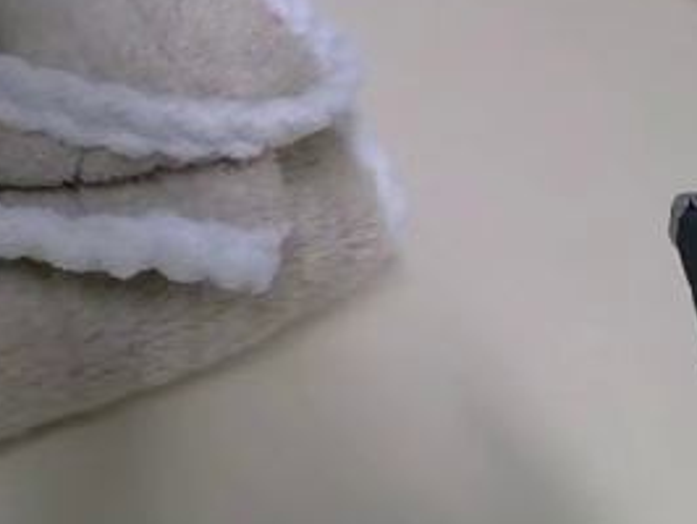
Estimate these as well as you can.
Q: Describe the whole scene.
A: A soft, fuzzy beige item with white, rope-like fluffy trim fills the upper left of the view. Behind it is a plain off-white surface with a faint shadow. A small part of something dark with a grey tip shows at the right edge, and the picture is somewhat blurry.
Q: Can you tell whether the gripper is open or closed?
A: Not for certain; too little of it shows
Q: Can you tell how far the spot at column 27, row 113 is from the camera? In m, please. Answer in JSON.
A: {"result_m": 0.168}
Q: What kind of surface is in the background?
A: A plain, smooth, off-white surface
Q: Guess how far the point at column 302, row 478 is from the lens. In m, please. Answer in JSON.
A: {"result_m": 0.181}
